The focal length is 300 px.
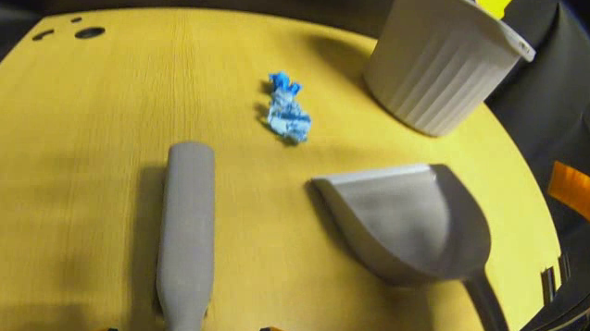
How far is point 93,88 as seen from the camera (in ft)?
0.894

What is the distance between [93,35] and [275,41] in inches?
11.66

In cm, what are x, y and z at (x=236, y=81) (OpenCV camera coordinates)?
(-6.6, -12.0, 35.4)

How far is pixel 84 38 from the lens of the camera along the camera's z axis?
337mm

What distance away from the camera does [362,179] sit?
30.9 centimetres

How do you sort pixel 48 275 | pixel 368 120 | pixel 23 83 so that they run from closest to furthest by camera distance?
pixel 48 275, pixel 23 83, pixel 368 120

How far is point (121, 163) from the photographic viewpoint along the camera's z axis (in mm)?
227

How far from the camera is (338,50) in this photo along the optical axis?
1.717ft

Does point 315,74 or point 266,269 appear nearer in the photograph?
point 266,269

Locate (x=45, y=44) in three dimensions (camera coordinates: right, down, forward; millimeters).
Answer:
(-352, -237, 303)

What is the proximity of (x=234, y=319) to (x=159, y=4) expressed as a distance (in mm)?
582

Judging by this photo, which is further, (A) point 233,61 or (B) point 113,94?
(A) point 233,61

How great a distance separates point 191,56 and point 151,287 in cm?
32.9

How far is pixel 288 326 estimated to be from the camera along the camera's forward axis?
0.645ft

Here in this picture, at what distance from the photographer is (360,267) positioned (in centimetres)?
25.3

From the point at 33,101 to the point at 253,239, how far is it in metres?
0.301

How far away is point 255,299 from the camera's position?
202 millimetres

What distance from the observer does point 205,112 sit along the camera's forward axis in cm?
30.0

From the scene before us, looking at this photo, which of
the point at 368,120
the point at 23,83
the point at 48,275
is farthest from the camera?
the point at 368,120

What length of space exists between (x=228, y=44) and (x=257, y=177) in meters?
0.264

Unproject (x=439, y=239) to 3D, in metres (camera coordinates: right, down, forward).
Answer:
(0.176, 0.086, 0.308)

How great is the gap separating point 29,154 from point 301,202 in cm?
26.9
